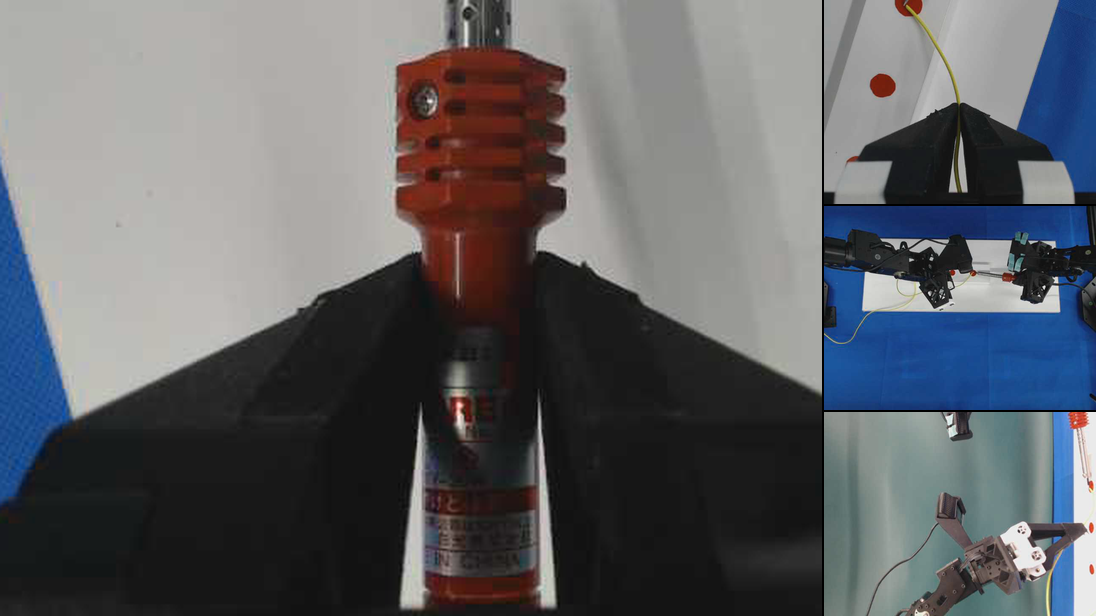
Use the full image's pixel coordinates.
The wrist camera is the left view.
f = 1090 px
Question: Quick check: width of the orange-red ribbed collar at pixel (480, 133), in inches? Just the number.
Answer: 0.9

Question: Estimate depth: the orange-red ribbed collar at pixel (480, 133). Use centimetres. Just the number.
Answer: 14.4

